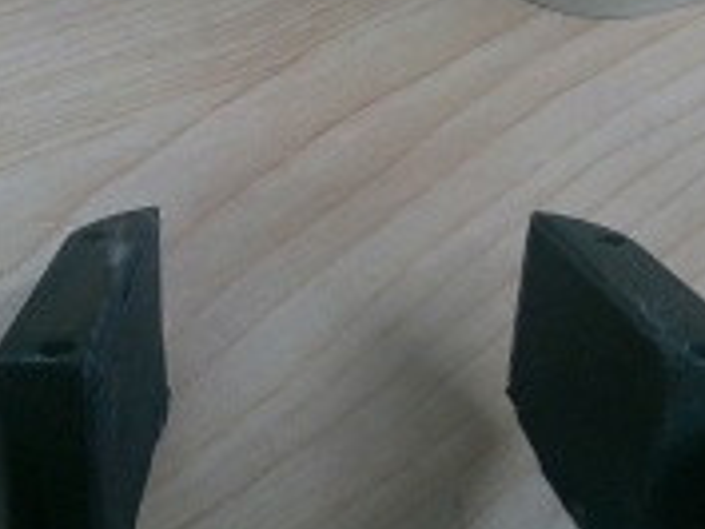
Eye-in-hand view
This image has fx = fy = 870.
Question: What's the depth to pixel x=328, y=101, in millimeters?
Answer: Roughly 136 millimeters.

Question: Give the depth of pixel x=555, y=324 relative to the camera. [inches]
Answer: Roughly 3.6 inches.

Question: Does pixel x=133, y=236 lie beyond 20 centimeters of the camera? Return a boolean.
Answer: False

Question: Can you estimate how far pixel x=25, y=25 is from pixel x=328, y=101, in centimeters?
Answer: Roughly 5.0 centimeters.

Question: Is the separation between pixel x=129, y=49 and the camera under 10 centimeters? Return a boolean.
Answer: False

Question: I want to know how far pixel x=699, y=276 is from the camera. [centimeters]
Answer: Roughly 13.3 centimeters.

